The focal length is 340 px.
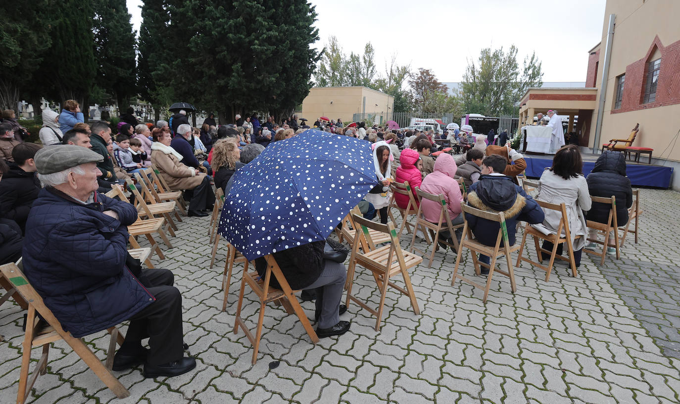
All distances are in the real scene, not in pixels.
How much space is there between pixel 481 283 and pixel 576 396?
1.77 m

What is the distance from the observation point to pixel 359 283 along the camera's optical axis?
13.3 ft

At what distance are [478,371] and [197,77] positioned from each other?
18.1m

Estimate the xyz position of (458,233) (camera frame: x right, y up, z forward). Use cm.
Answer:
(169, -46, 479)

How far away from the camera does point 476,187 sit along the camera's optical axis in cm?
393

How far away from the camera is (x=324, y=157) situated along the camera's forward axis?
2471 millimetres

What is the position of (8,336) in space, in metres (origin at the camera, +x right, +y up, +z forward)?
(-2.88, -1.17, 2.90)

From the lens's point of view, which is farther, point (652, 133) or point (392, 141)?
point (652, 133)

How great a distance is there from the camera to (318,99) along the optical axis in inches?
1364

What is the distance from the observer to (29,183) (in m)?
3.46

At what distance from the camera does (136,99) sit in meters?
33.6

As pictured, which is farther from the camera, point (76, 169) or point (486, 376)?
point (486, 376)

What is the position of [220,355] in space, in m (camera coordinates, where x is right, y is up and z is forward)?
(-0.98, -1.26, 2.75)

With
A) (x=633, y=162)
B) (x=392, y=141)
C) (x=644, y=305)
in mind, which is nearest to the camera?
(x=644, y=305)

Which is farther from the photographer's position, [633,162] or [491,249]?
[633,162]

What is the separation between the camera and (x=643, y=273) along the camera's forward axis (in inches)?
176

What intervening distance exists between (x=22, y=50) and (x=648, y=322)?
22496 mm

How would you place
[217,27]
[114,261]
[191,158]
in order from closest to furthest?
[114,261]
[191,158]
[217,27]

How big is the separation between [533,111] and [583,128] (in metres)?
3.93

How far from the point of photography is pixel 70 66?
65.1ft

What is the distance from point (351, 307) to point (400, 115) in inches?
1127

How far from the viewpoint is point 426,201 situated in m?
4.68

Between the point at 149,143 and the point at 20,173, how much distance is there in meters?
5.03
